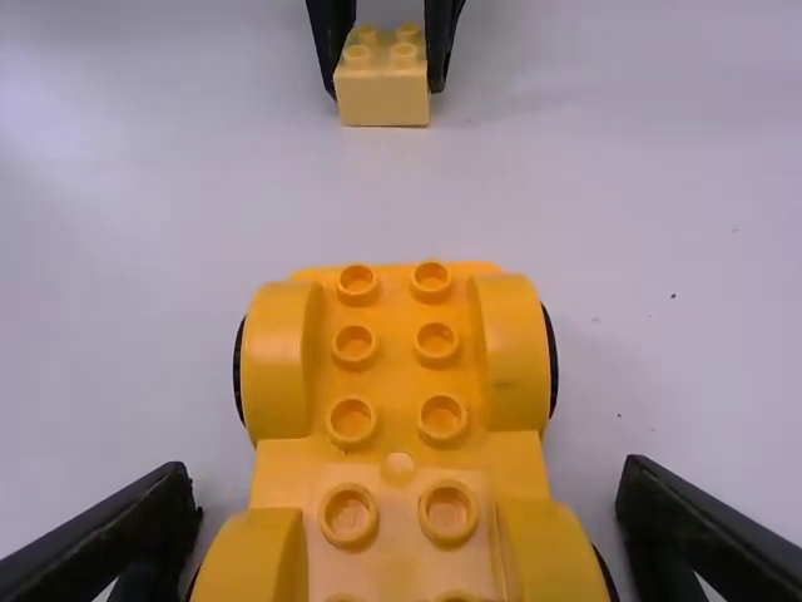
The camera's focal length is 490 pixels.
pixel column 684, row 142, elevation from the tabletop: 0 mm.
